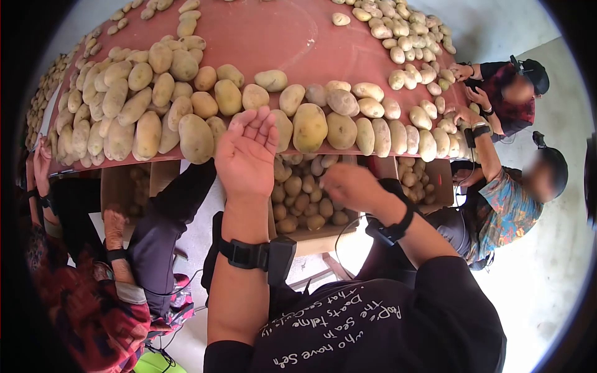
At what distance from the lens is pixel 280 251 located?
0.756 feet

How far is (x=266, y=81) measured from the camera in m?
0.362

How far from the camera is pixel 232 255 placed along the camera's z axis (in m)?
0.222

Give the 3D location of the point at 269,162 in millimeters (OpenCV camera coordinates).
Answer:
(-58, -30, 283)

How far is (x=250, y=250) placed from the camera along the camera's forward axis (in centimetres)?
22.6

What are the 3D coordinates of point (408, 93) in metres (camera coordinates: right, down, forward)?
(0.318, -0.283, 0.500)

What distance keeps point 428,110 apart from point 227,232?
0.612 m

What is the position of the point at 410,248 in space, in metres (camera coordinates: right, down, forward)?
(0.200, 0.131, 0.323)

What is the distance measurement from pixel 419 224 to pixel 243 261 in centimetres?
31.1

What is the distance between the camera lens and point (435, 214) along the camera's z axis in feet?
2.041

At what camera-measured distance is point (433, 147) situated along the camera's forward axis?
0.455 metres

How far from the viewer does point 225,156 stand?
0.692 ft

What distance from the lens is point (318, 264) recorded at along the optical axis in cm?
80.1

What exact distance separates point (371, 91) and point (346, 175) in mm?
240

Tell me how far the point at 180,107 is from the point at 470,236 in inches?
39.25

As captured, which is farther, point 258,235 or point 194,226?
point 194,226

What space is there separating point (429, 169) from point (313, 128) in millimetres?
827

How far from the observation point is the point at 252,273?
23.4 cm

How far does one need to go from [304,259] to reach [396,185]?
1.639ft
